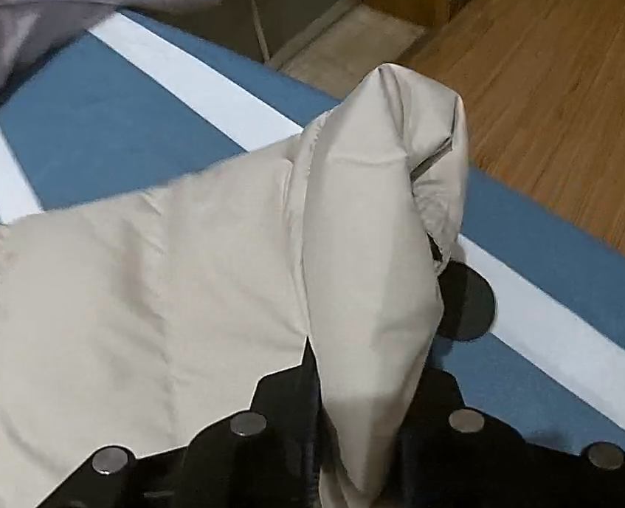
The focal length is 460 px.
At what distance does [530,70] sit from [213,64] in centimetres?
113.0

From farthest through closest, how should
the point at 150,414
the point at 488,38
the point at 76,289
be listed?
the point at 488,38 > the point at 76,289 > the point at 150,414

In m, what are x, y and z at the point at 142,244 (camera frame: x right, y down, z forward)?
(-0.082, -0.004, 0.206)

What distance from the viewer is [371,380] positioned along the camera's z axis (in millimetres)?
86

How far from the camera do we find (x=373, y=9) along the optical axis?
47.91 inches

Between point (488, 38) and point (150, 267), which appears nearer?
point (150, 267)

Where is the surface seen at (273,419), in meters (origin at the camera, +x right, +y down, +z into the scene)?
(-0.008, 0.033, 0.086)

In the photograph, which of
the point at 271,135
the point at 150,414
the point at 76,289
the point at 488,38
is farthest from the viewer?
the point at 488,38

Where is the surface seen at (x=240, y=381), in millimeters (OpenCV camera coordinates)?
(-28, 49, 168)

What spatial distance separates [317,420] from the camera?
0.291 feet

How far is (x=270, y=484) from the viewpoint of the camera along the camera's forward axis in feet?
0.230

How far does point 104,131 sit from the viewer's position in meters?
0.253

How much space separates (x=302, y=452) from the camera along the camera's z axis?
0.250 feet

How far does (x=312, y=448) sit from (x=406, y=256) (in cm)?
4.2

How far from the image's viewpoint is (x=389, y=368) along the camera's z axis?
3.38 inches

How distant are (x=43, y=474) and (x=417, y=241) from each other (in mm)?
182

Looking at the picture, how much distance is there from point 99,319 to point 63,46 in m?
0.263

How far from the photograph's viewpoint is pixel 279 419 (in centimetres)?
8.5

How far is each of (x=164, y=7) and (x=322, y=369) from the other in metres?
0.352

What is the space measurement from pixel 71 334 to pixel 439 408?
0.171 m

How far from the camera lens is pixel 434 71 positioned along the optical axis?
1132mm

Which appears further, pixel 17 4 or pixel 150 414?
pixel 17 4

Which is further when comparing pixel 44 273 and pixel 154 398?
pixel 44 273
